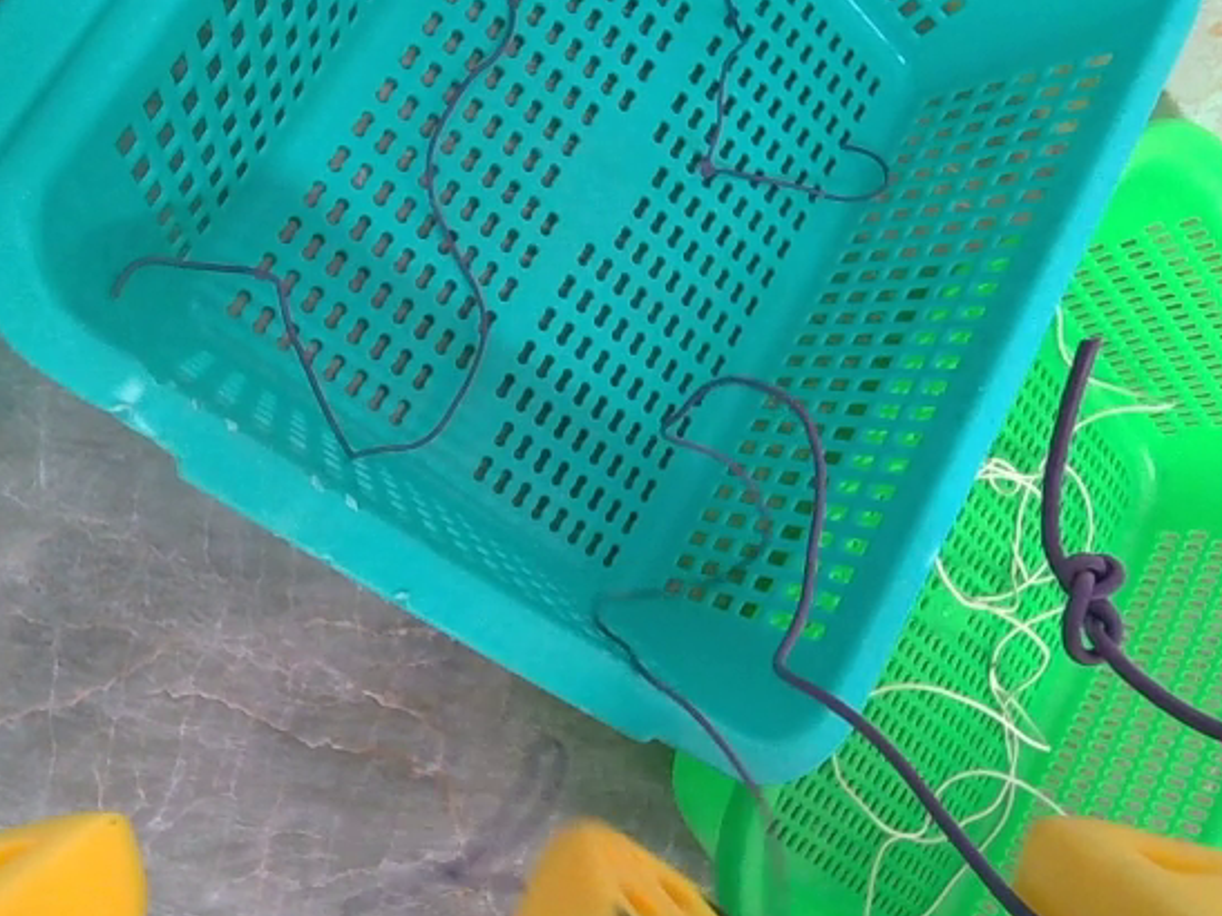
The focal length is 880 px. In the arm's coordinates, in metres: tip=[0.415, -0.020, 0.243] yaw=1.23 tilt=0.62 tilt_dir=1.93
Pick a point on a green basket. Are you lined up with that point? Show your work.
Green basket: pixel (1185, 284)
Spot straight below the gripper: (261, 599)
Offset right in the image ≈ 0.383 m
Offset up in the image ≈ 0.118 m
Image right, in the arm's axes = (cos(yaw), sin(yaw)) = (cos(1.23), sin(1.23)) = (0.334, 0.942)
Image up, in the arm's axes = (-sin(yaw), cos(yaw)) = (-0.942, 0.334)
Move = offset right * image right + offset up * image up = 0.383 * (0.334, 0.942) + 0.118 * (-0.942, 0.334) = (0.017, 0.400) m
New position = tip + move = (0.415, -0.020) + (0.017, 0.400) = (0.432, 0.380) m
Length of the move = sqrt(0.017^2 + 0.400^2) = 0.400 m
Lined up (within 0.02 m)? 0.400 >= 0.02, so no
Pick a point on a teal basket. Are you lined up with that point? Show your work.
Teal basket: pixel (222, 126)
Spot straight below the gripper: (261, 599)
Offset right in the image ≈ -0.012 m
Offset up in the image ≈ 0.137 m
Image right, in the arm's axes = (cos(yaw), sin(yaw)) = (cos(1.23), sin(1.23)) = (0.334, 0.942)
Image up, in the arm's axes = (-sin(yaw), cos(yaw)) = (-0.942, 0.334)
Move = offset right * image right + offset up * image up = -0.012 * (0.334, 0.942) + 0.137 * (-0.942, 0.334) = (-0.133, 0.034) m
New position = tip + move = (0.415, -0.020) + (-0.133, 0.034) = (0.282, 0.014) m
Length of the move = sqrt((-0.133)^2 + 0.034^2) = 0.137 m
Lined up (within 0.02 m)? 0.137 >= 0.02, so no
